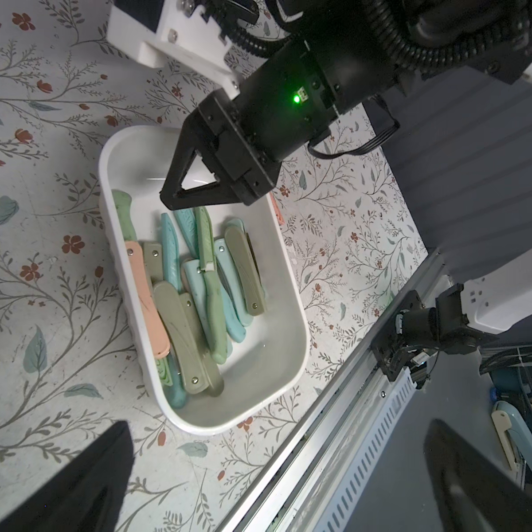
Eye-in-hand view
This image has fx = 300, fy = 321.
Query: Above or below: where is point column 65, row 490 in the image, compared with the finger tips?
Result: below
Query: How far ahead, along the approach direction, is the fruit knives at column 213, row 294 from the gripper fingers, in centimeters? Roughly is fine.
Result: 19 centimeters
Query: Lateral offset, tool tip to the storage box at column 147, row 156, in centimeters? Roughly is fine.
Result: 12 centimeters to the left
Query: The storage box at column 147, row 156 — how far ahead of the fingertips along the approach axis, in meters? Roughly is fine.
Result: 0.22 meters
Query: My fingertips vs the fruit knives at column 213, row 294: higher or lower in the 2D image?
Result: lower
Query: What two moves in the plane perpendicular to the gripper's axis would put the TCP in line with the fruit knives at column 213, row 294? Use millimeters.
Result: 64 millimeters to the left, 72 millimeters down
